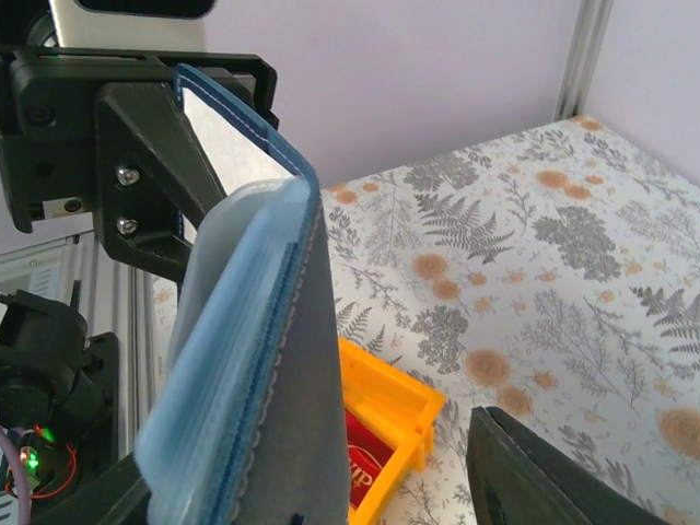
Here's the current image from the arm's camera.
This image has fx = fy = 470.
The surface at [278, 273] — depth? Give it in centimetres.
7.5 cm
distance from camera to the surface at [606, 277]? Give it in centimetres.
52.7 cm
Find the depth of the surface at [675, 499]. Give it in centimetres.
36.7 cm
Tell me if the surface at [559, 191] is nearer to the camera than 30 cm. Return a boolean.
False
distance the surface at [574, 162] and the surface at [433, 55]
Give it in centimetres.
25.2 cm
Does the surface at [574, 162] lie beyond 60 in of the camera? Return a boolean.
False
